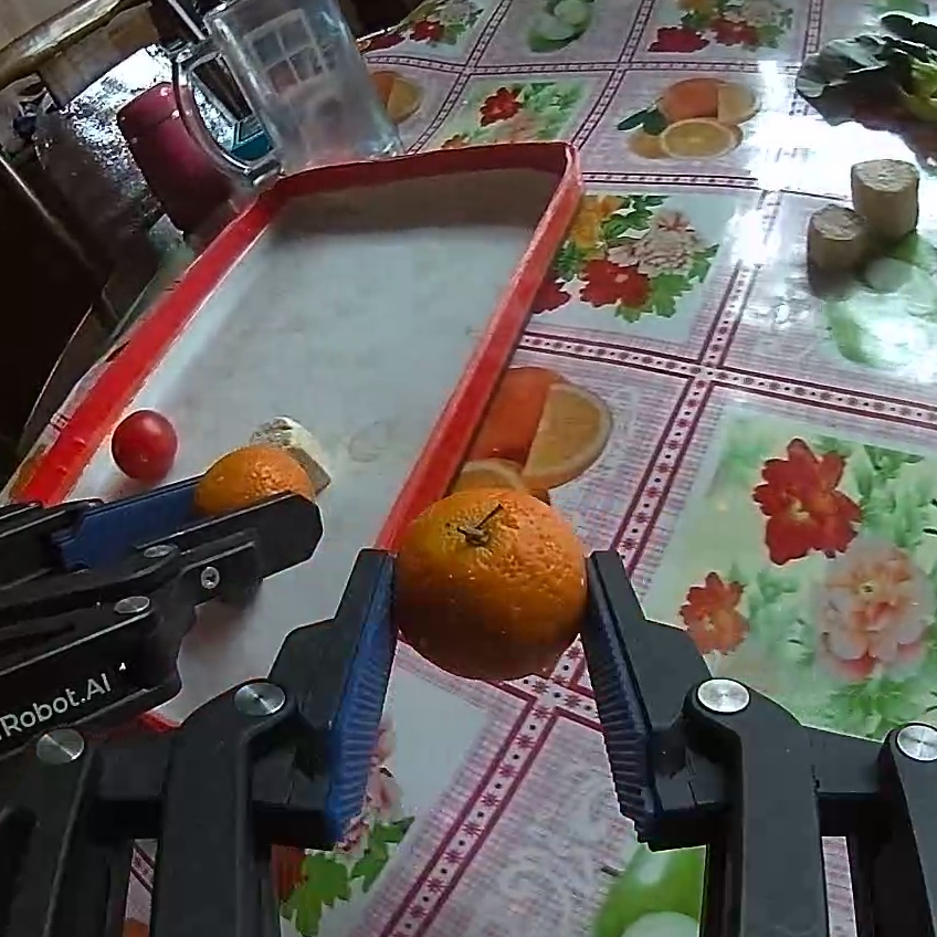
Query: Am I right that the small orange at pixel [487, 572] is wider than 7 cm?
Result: nope
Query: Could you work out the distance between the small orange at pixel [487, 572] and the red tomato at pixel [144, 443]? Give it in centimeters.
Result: 22.4 cm
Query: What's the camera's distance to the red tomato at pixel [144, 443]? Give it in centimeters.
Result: 27.2 cm
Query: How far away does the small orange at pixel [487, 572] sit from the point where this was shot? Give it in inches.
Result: 4.1 in
